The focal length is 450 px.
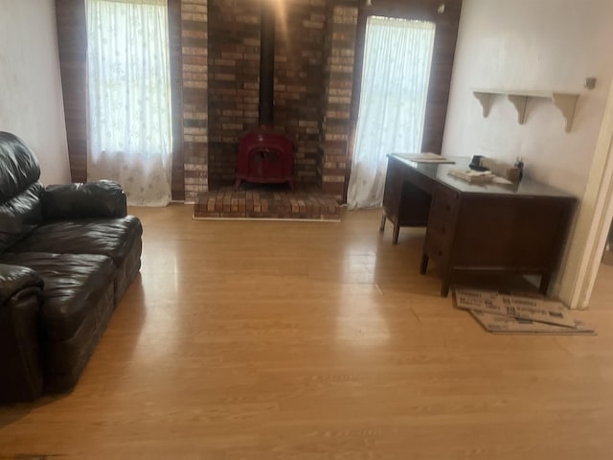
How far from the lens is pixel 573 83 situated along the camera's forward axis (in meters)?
2.80

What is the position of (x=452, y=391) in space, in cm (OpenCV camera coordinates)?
(65, 72, 201)

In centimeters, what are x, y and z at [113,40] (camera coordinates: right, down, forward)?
(-179, -175, 420)

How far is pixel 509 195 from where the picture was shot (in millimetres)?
2707

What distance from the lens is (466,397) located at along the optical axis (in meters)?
1.98

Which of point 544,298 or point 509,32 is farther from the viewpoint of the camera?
point 509,32

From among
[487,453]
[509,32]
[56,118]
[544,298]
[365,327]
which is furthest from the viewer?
[56,118]

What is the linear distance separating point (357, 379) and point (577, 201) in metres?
1.79

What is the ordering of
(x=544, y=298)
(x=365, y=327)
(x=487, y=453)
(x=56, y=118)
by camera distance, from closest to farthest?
(x=487, y=453)
(x=365, y=327)
(x=544, y=298)
(x=56, y=118)

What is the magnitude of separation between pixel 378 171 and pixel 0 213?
3.46 metres

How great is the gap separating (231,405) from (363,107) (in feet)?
11.5

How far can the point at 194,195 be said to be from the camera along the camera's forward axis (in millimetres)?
4609

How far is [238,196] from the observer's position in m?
4.47

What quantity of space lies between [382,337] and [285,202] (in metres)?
2.26

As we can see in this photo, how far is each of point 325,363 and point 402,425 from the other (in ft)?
1.60

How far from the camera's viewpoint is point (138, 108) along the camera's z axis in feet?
14.4

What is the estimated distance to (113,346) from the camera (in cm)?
220

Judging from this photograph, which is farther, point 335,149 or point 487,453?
point 335,149

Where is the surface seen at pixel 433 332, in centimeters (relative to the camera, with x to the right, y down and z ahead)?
(70, 57, 251)

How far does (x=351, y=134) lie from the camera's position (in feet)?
15.7

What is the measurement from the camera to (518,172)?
10.3 ft

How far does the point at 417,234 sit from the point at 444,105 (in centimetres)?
153

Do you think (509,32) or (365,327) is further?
(509,32)
